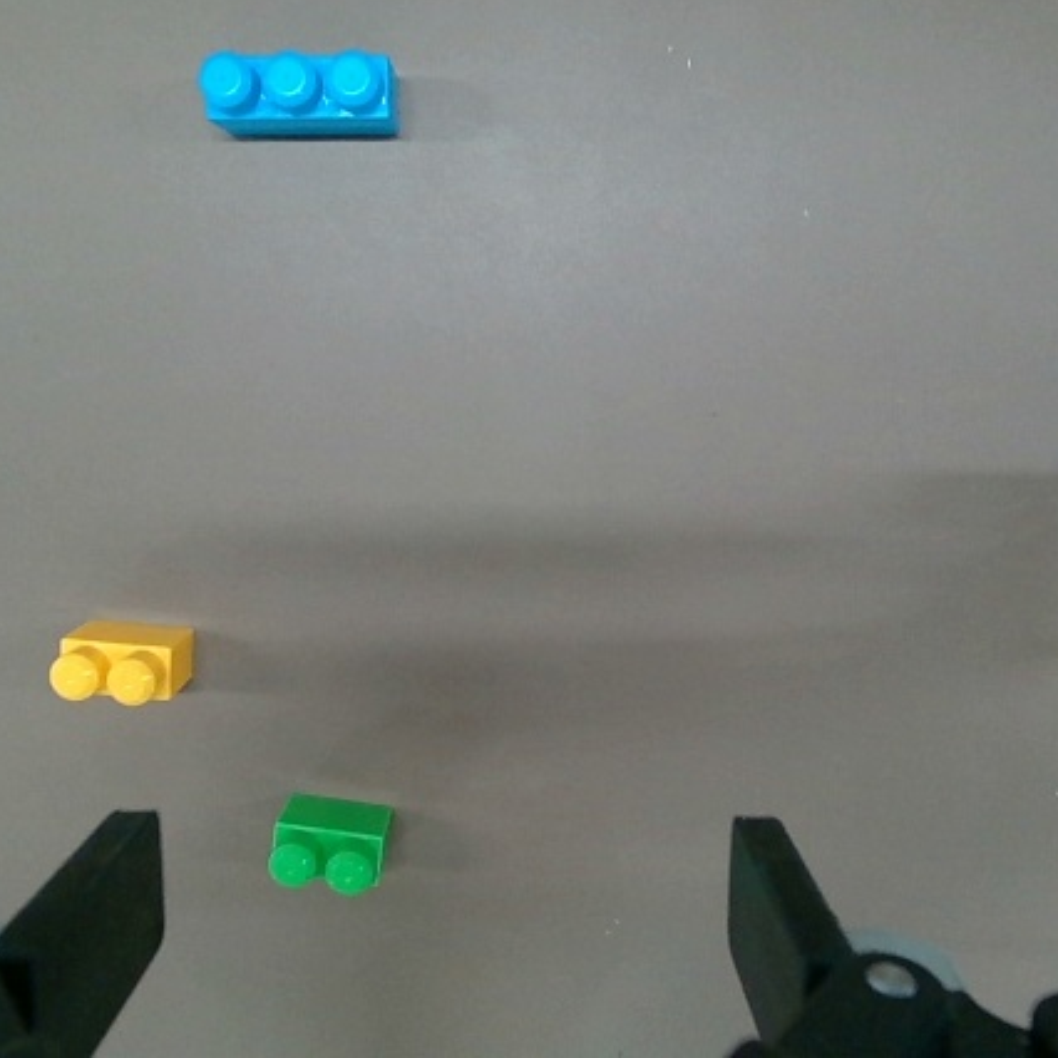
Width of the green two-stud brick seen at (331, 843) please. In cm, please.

approx. 6.5 cm

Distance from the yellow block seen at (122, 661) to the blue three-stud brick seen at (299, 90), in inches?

approx. 12.5 in

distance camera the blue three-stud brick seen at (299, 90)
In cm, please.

approx. 48.0 cm

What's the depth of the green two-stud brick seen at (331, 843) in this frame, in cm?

approx. 54.4 cm

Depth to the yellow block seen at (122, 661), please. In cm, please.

approx. 52.4 cm

